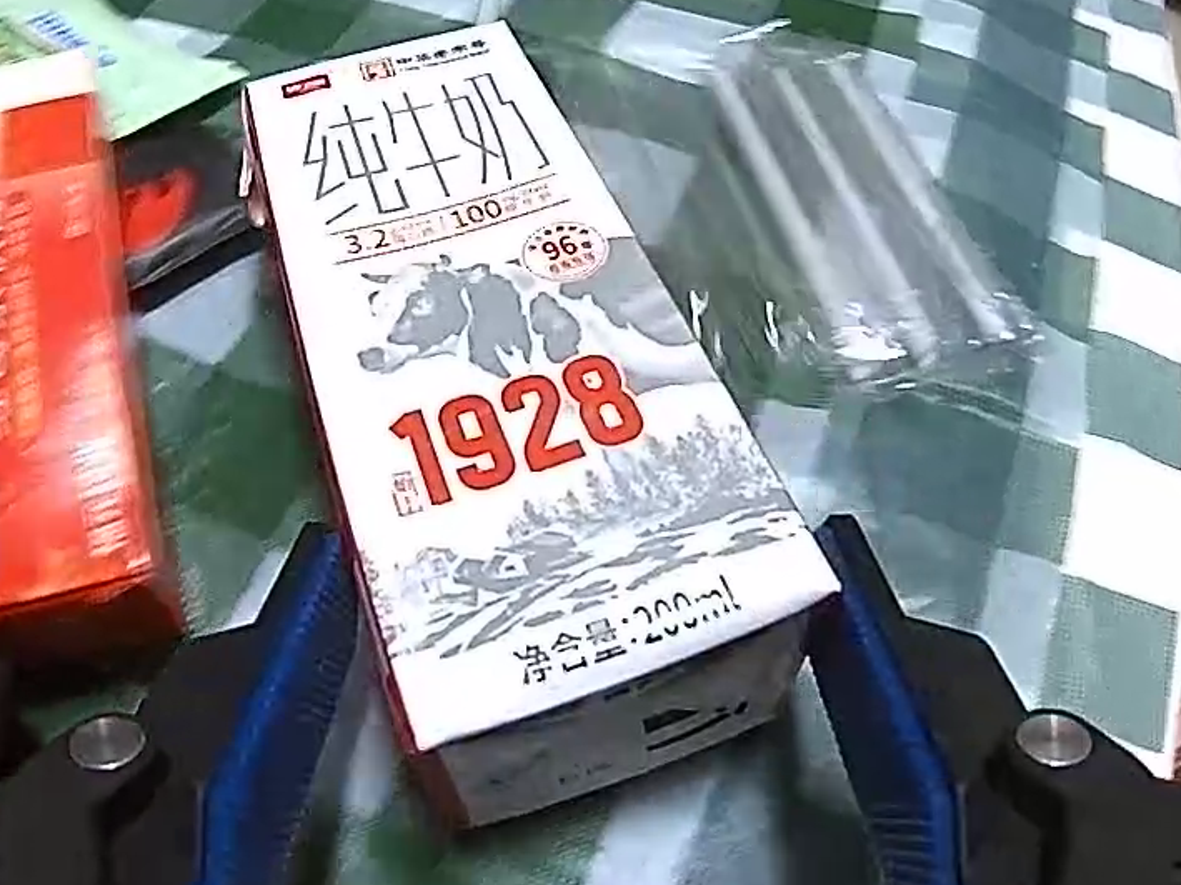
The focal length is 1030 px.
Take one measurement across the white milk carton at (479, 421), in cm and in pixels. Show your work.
Actual size ≈ 4.6 cm
Edge pixels: (329, 462), (707, 360)
Size in the image = √((707 − 329)² + (462 − 360)²) = 392 px
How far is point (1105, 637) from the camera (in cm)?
13.9
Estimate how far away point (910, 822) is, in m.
0.075
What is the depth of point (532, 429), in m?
0.117
